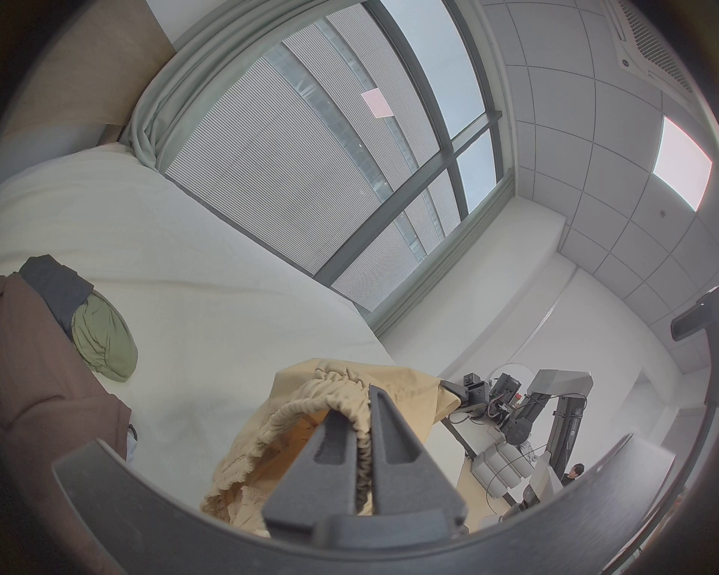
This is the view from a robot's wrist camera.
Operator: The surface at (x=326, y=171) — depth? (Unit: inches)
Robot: 44.7 in
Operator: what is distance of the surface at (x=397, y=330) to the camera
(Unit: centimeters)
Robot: 223.2 cm
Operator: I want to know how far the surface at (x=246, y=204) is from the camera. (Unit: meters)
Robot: 1.002 m
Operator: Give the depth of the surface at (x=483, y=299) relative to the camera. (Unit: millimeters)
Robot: 1888 mm
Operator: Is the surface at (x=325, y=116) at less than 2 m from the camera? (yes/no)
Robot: yes
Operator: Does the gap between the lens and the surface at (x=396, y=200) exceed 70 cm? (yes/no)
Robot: yes
